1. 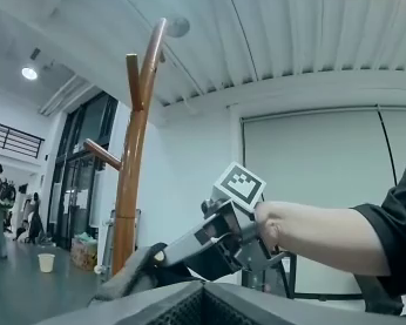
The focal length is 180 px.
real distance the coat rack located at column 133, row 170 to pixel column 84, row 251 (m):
3.0
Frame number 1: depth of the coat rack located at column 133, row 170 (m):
0.3
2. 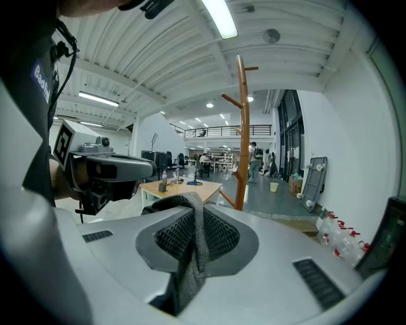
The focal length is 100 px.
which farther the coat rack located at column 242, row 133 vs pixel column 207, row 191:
pixel column 207, row 191
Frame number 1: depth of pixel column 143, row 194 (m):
2.3
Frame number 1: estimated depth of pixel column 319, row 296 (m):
1.4
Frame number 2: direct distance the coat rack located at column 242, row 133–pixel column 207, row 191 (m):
1.1
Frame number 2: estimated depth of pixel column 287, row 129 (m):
3.0
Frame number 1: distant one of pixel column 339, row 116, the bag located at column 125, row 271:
pixel column 339, row 116
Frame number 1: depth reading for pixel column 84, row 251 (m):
2.2
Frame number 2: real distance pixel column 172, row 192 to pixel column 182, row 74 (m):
2.2
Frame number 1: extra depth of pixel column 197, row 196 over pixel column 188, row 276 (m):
1.8
